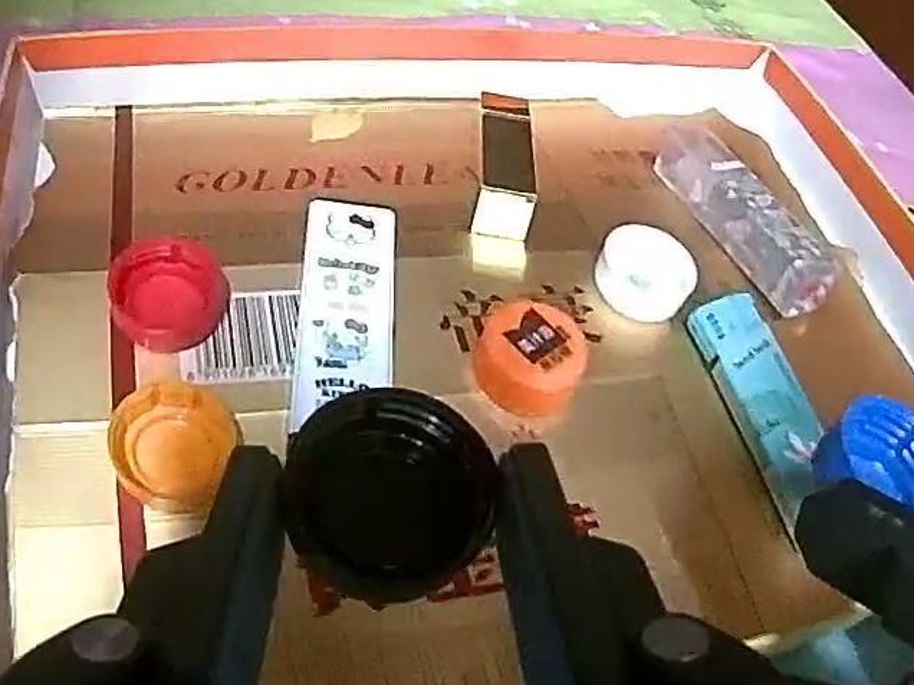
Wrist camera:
Is the orange cap at (528, 364)'s width under 0.75 inches? Answer yes or no.
Answer: No
I'd like the distance from the camera to the teal box.
Answer: 9.6 inches
Estimate the distance that separates the teal box at (735, 343) and the orange cap at (528, 364).
Answer: 2.7 inches
